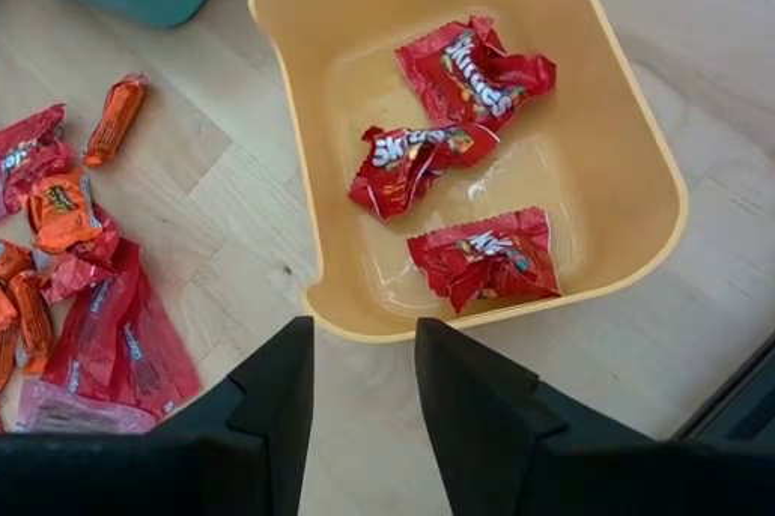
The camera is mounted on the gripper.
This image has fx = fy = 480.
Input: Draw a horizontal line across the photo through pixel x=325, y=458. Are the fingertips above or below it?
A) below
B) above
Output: B)
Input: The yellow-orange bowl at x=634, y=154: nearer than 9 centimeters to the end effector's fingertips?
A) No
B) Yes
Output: A)
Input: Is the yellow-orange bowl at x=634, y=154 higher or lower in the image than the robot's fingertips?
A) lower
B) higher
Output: B)
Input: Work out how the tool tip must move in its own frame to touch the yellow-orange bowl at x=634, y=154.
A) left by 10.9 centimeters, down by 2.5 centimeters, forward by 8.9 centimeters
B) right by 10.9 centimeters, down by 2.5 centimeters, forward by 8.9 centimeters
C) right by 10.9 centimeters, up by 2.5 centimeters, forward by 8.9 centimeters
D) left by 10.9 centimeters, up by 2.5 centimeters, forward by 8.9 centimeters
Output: C)
